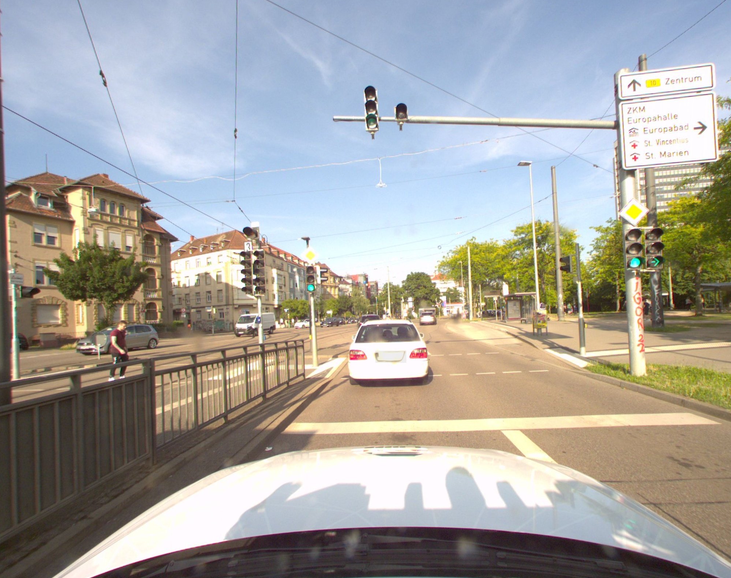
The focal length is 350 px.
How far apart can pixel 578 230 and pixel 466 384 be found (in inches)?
1419

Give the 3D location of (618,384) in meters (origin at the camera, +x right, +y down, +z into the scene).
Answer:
(5.09, 1.89, 6.69)

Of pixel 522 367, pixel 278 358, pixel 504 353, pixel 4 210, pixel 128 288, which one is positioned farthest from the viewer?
pixel 128 288

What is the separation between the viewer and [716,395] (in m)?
4.97

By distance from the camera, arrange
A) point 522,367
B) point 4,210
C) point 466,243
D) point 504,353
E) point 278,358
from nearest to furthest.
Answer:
point 4,210, point 278,358, point 522,367, point 504,353, point 466,243

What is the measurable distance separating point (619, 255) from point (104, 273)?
50.1 meters

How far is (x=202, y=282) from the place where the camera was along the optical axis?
67969 mm

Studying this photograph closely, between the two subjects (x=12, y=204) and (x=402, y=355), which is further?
(x=402, y=355)

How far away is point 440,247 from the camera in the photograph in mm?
41507

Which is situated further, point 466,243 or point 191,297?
point 191,297

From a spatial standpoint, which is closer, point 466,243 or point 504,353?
point 504,353

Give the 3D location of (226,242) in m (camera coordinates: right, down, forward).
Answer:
(-24.92, -8.22, 66.91)

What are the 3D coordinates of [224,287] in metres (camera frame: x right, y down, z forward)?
(-24.80, -0.10, 64.75)

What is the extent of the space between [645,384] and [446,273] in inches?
2189

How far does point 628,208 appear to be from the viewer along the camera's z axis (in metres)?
7.10

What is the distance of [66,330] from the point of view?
37.1 meters

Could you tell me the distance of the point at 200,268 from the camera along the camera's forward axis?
68539mm

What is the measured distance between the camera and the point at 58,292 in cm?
3005

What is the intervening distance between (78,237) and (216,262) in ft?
94.7

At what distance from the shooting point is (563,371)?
334 inches

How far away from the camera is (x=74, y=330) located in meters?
37.6

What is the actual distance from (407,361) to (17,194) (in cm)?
574

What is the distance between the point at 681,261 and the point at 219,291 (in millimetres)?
65985
